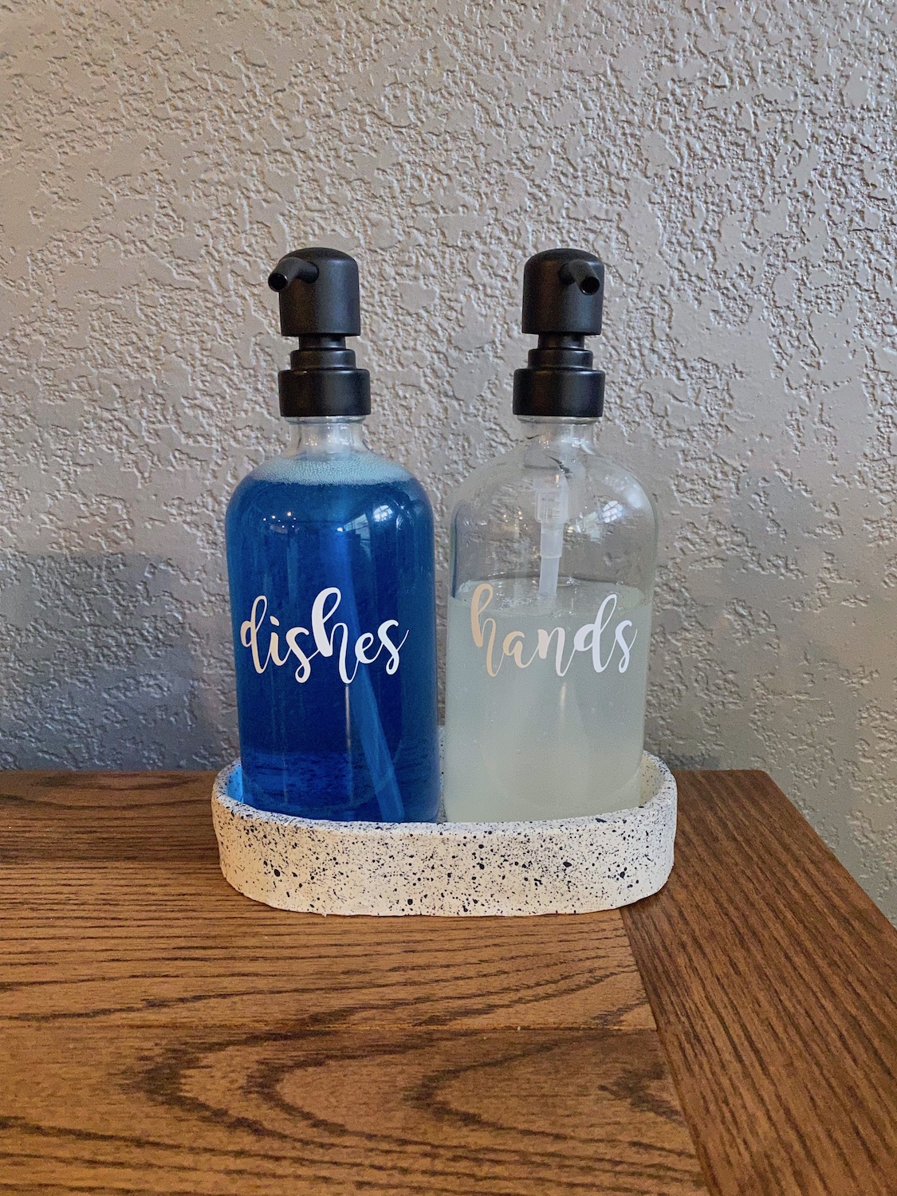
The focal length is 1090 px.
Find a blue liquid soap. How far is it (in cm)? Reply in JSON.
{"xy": [332, 588], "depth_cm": 38.9}
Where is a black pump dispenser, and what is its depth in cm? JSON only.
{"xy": [561, 336], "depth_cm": 38.0}
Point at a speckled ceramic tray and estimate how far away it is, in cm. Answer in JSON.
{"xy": [449, 856], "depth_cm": 38.4}
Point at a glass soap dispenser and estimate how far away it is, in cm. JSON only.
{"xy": [550, 588], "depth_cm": 40.9}
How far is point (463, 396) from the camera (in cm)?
50.5
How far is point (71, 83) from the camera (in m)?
0.477
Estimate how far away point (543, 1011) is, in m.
0.342
